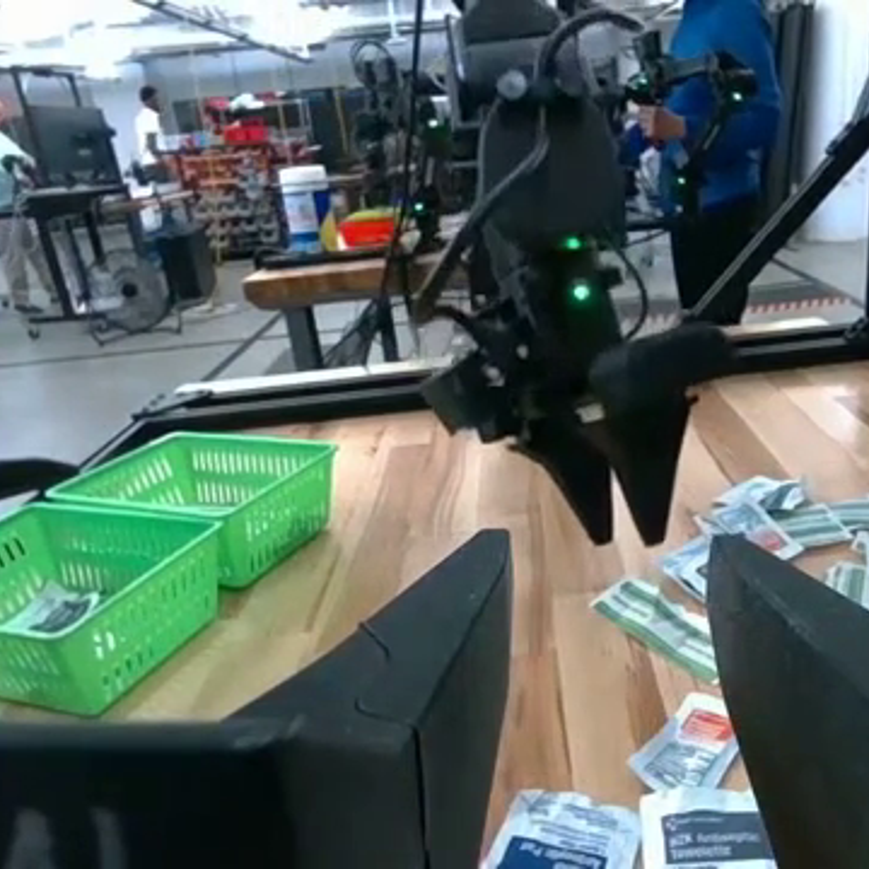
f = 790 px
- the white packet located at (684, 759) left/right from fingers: right: 4 cm
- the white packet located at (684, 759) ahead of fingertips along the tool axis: 16 cm
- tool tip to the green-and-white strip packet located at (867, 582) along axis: 27 cm
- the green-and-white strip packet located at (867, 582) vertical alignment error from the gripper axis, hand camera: down: 16 cm
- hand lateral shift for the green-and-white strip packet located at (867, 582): right: 16 cm
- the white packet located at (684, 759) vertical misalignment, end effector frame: down: 17 cm
